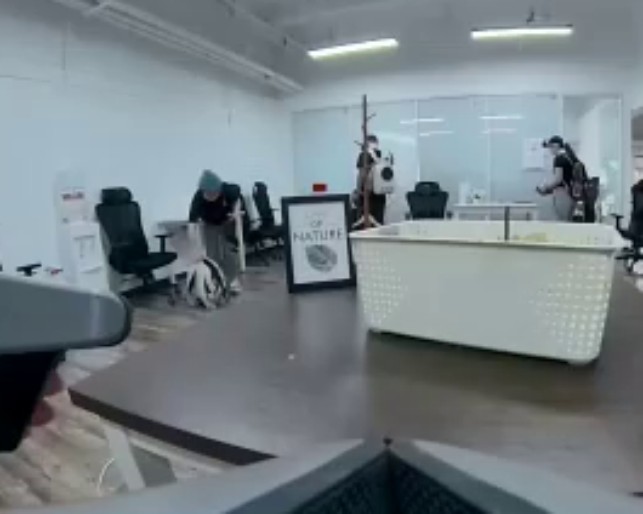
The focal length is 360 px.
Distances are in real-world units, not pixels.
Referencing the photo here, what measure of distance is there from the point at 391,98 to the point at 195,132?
284.6 centimetres

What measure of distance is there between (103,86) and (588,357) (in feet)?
14.837

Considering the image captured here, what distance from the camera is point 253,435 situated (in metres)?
0.320

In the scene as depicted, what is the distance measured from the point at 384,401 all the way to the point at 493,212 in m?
4.510

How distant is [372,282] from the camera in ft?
1.669

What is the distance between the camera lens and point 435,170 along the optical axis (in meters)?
5.064

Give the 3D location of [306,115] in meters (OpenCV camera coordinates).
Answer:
(-0.283, -2.336, 5.920)

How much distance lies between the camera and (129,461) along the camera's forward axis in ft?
1.350

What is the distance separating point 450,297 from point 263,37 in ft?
19.194

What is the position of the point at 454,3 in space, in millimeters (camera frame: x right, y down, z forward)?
(1642, -3421, 4120)

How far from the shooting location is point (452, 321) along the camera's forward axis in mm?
441

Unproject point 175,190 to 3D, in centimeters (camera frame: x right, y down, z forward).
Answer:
(-175.6, -79.3, 437.7)

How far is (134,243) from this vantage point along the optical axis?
371.8cm

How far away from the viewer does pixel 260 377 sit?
0.433m

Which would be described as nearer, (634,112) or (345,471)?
(345,471)

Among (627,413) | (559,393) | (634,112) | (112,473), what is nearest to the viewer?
(627,413)

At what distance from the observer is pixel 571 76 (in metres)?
3.963

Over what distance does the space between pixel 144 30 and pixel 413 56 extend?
3.625m

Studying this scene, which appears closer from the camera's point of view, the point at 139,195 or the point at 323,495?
the point at 323,495

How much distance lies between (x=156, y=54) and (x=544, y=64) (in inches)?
196.62

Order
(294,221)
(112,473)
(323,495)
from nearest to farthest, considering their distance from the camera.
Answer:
(323,495)
(294,221)
(112,473)

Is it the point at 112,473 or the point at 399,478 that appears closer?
the point at 399,478

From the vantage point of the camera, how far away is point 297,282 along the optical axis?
80.1 cm
